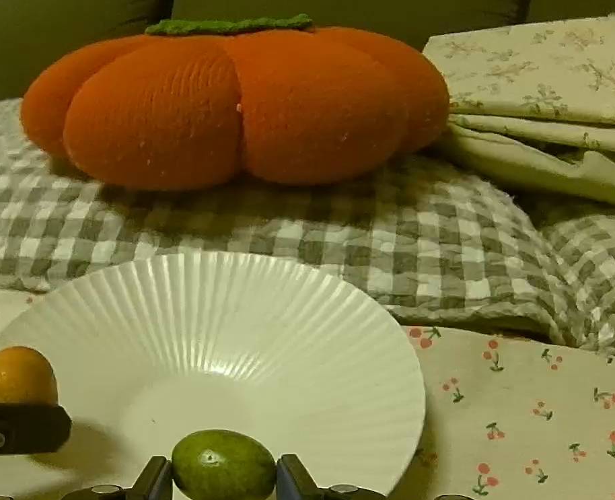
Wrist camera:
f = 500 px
How far is it from pixel (521, 179) over to pixel (347, 94) (centimeters)? Tell me briefly. Roughly 23.1cm.
Estimate depth: pixel (124, 301). Report lengths in centimeters. Tell me briefly. It's about 27.7cm away.
Which one is closer up, pixel (521, 179) or pixel (110, 445)? Tell me briefly. That's pixel (110, 445).
distance camera pixel (130, 315)
Report lengths in centimeters. Tell me briefly. It's roughly 27.3cm from the lens.
How far does pixel (418, 307) lie from the point of view of this shot (centimeters)? Tell me briefly. I'd estimate 29.4cm.
What's the camera depth reading for pixel (347, 94) (centimeters)? Tell me briefly. 31.6cm or so.
70cm — is pixel (122, 233) closer than that to the camera? Yes.
dist pixel (124, 301) to pixel (122, 233) (centimeters)? Tell me briefly. Roughly 7.2cm.
